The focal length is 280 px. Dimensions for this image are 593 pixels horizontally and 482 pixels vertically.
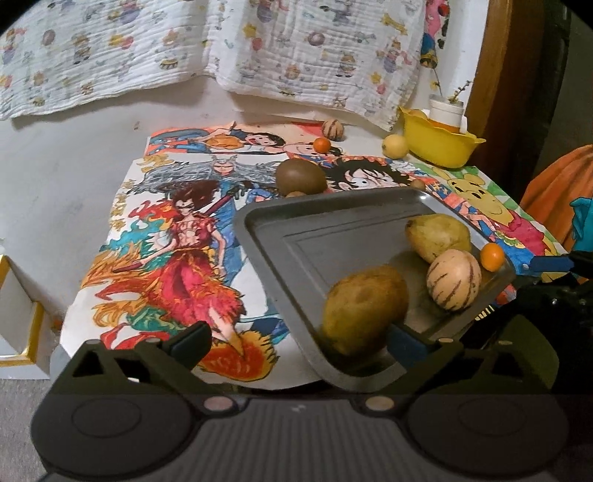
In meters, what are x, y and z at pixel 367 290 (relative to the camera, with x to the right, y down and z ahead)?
(0.040, 0.019, 0.159)

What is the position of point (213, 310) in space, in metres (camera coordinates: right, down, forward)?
(-0.065, 0.040, 0.199)

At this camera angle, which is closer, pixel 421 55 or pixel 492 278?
pixel 492 278

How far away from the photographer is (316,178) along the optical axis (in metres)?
0.323

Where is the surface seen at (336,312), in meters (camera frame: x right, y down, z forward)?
(0.022, 0.034, 0.165)

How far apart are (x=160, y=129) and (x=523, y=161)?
999 millimetres

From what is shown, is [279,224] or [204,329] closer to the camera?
[204,329]

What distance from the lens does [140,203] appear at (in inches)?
10.67

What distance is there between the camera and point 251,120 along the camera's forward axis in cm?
53.5

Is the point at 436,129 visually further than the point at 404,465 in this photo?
Yes

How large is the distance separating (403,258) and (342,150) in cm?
33.7

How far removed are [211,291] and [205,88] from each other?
0.459 m

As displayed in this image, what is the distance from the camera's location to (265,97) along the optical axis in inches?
19.17

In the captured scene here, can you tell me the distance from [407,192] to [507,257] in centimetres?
17.6

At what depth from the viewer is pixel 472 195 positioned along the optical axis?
48.5 cm

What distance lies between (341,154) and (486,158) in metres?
0.461

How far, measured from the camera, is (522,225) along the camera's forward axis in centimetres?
42.3

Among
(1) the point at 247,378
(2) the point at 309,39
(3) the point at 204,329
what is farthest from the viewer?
(2) the point at 309,39

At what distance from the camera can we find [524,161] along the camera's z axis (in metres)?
0.604

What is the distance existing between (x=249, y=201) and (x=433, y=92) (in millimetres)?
599

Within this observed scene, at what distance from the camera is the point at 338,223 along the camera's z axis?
297 mm

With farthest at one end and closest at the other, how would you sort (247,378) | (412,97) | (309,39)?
(412,97) > (309,39) > (247,378)

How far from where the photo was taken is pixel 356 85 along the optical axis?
51.7 centimetres
